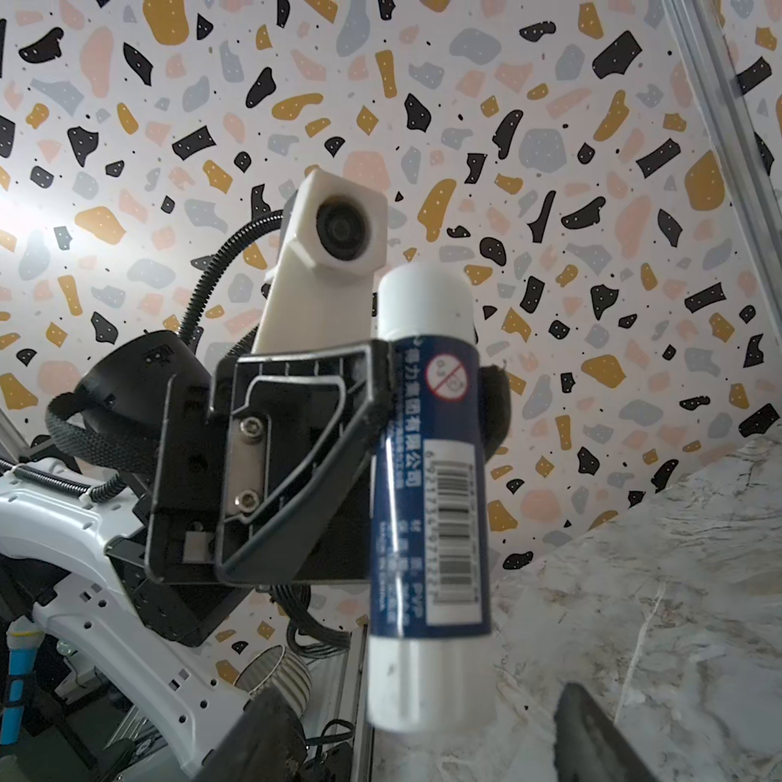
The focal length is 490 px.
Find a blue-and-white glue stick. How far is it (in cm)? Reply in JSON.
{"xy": [429, 669], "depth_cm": 8.8}
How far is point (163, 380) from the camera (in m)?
0.226
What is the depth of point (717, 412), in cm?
71.3
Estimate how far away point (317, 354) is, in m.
0.123
